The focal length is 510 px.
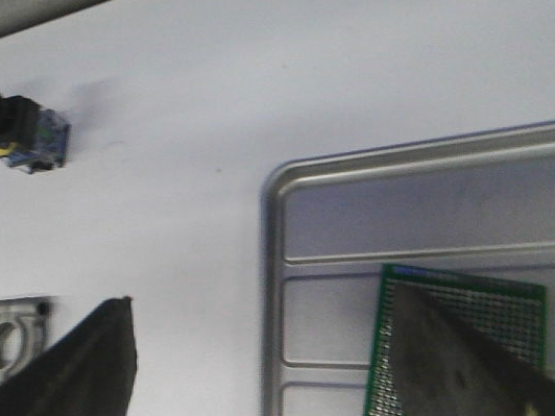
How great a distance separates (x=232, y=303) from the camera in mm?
246

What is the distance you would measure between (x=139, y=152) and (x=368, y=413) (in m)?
0.191

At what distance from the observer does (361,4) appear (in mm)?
282

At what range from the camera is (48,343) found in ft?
0.912

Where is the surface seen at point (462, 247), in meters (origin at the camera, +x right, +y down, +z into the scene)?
(0.075, 0.016, 0.214)

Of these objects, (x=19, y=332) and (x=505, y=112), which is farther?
(x=19, y=332)

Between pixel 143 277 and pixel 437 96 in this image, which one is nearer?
pixel 437 96

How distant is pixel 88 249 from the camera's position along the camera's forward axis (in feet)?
0.958

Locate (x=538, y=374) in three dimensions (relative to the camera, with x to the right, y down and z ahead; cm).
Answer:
(3.9, 2.5, 8.1)

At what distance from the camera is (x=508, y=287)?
203 millimetres

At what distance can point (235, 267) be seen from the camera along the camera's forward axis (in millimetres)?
252

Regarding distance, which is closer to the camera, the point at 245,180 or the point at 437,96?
the point at 437,96

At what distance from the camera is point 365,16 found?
277 millimetres

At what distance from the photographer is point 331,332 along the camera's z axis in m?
0.221

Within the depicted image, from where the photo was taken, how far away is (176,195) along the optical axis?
282 mm

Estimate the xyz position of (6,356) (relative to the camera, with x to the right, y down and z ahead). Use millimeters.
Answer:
(-149, 82, 282)

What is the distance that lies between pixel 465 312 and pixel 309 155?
0.338ft

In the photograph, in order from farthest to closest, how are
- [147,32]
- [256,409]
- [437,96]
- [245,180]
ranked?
[147,32] → [245,180] → [437,96] → [256,409]

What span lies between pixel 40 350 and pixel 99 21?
0.231 meters

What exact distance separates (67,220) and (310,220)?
156 mm

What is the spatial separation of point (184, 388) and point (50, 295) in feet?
0.344

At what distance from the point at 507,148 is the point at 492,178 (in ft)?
0.048

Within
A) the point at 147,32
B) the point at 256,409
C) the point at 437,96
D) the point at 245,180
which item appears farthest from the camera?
the point at 147,32
